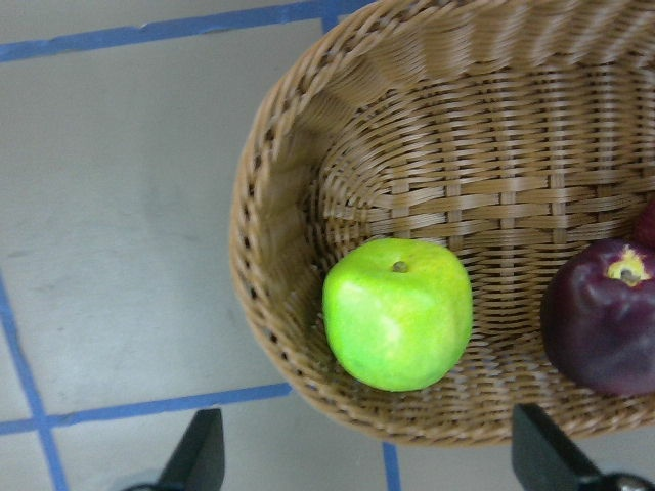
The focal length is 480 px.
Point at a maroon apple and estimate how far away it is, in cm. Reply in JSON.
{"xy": [605, 327], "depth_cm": 24.9}
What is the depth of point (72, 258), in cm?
30.1
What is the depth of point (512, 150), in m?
0.285
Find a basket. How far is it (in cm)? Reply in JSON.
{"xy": [491, 154], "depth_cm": 28.5}
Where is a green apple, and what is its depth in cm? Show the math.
Location: (397, 312)
Endpoints: (397, 238), (397, 392)
Size in the image = 392 − 238 = 154 px
Physical size ≈ 8.2 cm
Depth = focal length × physical size ÷ size in the image = 480 × 8.2 ÷ 154 = 25.6 cm
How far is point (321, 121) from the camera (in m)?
0.252
